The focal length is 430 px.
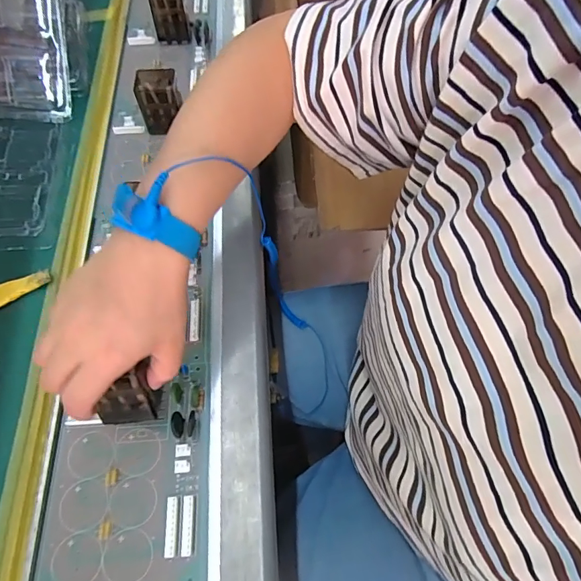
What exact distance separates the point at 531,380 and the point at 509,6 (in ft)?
0.604

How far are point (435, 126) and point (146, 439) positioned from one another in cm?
31.7

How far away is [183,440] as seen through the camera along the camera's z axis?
1.131 ft

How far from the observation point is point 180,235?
275mm

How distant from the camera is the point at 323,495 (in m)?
0.486

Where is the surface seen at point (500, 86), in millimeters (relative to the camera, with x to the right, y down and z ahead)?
(110, -107, 226)

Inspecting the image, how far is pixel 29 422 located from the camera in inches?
13.46

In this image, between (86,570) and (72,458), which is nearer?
(86,570)

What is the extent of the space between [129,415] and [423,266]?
0.795ft

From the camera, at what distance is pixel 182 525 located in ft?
1.056

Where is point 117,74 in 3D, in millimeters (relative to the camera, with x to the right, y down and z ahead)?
(-217, -271, 539)

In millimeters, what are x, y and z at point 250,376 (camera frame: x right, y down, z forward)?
(-34, 72, 362)

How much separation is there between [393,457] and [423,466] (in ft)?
0.185

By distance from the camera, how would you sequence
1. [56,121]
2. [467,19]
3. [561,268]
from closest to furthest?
[561,268] < [467,19] < [56,121]

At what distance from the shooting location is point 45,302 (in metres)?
0.385

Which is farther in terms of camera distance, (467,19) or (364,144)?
(364,144)

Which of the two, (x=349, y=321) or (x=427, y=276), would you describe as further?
(x=349, y=321)

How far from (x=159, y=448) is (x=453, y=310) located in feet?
0.830

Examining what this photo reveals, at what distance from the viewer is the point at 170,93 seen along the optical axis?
1.508 feet

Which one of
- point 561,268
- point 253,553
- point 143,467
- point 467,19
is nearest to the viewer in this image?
point 561,268

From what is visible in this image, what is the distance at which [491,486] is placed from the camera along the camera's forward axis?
0.719ft

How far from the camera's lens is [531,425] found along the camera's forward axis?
20.6cm

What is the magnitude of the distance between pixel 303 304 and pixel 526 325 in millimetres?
364
